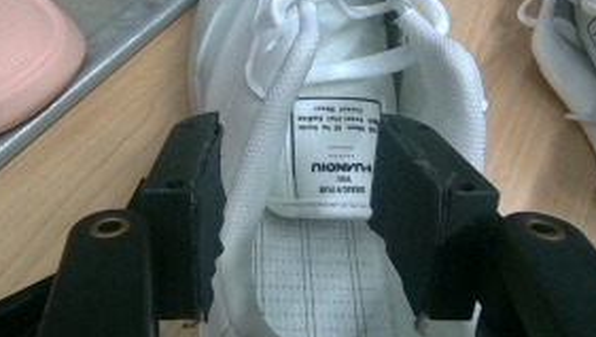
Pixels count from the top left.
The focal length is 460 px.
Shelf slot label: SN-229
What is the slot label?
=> SN-229
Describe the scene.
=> A black two-jawed gripper is positioned over a white lace-up shoe with a printed label on its tongue. Part of another white shoe is visible on the right, and a pink item sits at the upper left beside a grey metallic strip. The surface underneath is light wood.
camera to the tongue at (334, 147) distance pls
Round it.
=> 17 centimeters
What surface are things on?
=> A light wood-grain surface
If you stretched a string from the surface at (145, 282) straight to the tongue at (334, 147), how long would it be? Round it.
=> 12 centimeters
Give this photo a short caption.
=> Robot gripper over a white sneaker
